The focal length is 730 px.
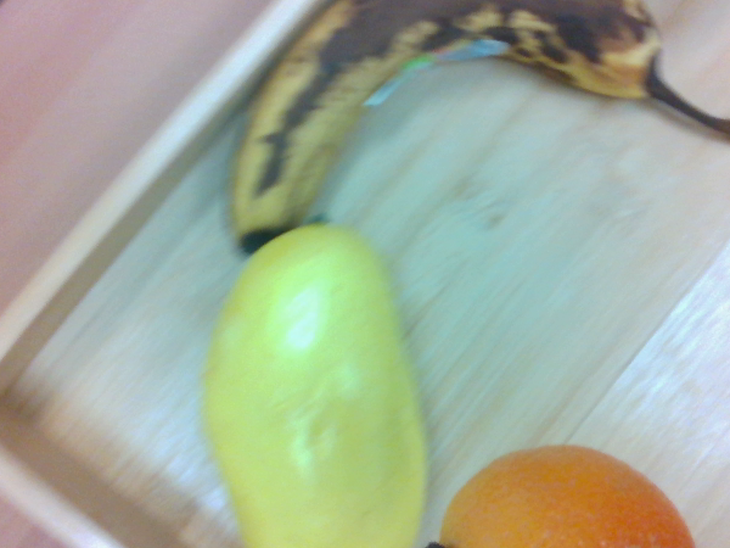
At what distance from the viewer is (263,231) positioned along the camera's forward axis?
0.758 feet

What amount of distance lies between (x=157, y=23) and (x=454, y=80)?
10.3 centimetres

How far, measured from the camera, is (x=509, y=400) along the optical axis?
0.820 feet

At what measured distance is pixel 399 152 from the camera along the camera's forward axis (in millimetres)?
250

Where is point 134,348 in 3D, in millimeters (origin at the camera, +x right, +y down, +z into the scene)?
(-77, 25, 247)

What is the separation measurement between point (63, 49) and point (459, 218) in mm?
145

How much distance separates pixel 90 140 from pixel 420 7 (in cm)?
11.8

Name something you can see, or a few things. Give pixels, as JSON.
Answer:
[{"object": "yellow fruit", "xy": [313, 407]}, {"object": "tangerine", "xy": [567, 514]}]

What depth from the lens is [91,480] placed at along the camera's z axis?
9.48 inches

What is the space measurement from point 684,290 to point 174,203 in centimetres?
17.7

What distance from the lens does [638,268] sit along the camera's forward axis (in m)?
0.255

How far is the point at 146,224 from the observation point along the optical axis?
0.815 ft

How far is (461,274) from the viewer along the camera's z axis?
0.250 metres

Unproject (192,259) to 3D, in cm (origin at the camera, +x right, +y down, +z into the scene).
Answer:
(-5.8, -0.5, 25.0)

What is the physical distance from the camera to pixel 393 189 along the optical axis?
0.249 metres
